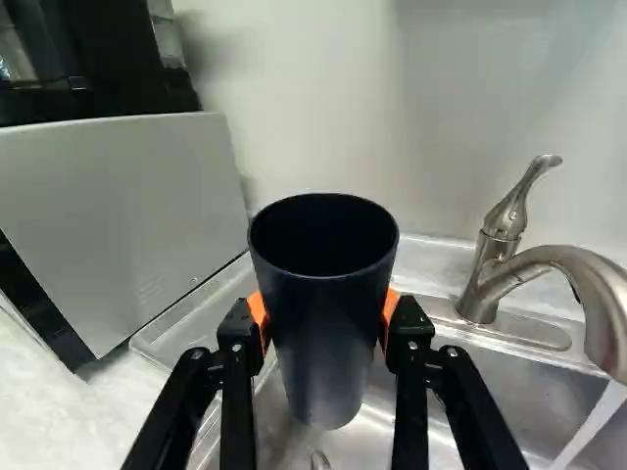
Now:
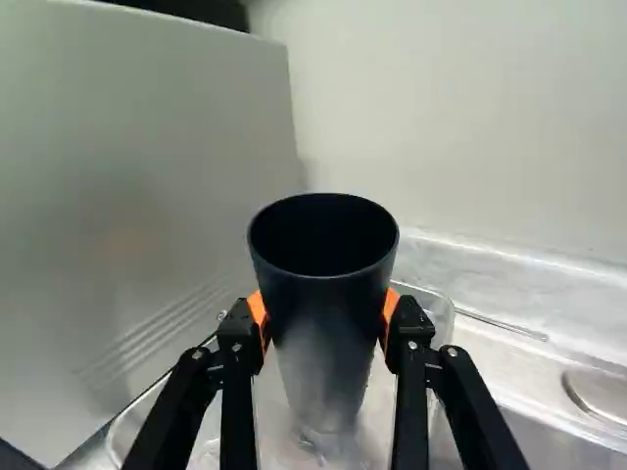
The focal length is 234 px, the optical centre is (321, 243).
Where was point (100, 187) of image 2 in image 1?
[127, 206]
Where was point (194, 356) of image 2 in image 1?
on the gripper
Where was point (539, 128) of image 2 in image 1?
[368, 161]
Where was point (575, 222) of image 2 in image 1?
[397, 211]
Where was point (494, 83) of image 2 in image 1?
[343, 136]
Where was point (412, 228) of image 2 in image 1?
hidden
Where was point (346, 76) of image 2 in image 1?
[266, 127]
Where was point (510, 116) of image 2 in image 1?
[354, 154]
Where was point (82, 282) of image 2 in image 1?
[120, 254]
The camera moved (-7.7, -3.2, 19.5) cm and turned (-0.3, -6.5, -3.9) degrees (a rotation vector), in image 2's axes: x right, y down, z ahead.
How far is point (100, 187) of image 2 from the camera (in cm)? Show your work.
Same point in image 1: (127, 206)
Lens distortion: small
With the camera's turn undone = (127, 206) rotated by (0.3, 6.5, 3.9) degrees = (171, 197)
Parallax in x = 171 - 100 = 71 px
Pixels from centre = 171 - 321 = -150 px
Depth = (focal length * move right - pixels from centre * move ahead) / parallax = (234 * (-7.7) - (-150) * 19.5) / 71 = (-1801.8 - (-2925)) / 71 = 1123.2 / 71 = 15.8 cm
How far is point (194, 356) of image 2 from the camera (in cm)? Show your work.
Same point in image 1: it moves with the camera, so can't triangulate
Depth by eye: about 11.7 cm
